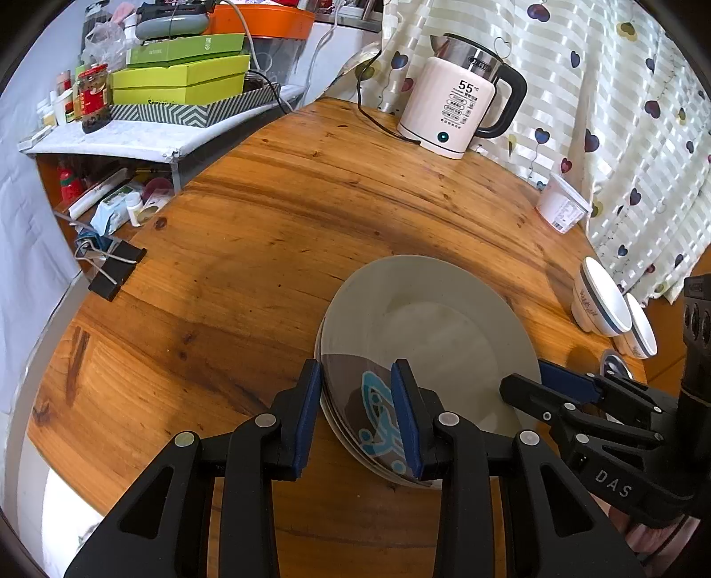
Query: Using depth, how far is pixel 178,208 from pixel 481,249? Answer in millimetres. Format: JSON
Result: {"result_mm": 311}
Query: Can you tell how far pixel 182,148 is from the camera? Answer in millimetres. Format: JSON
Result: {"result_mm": 263}
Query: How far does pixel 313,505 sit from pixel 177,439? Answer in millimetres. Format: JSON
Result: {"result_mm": 85}
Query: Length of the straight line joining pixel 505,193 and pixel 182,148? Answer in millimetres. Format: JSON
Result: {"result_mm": 541}
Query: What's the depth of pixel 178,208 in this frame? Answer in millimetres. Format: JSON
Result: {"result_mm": 197}
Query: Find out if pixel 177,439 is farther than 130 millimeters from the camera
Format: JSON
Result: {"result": false}
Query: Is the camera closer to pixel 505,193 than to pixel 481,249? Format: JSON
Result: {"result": false}
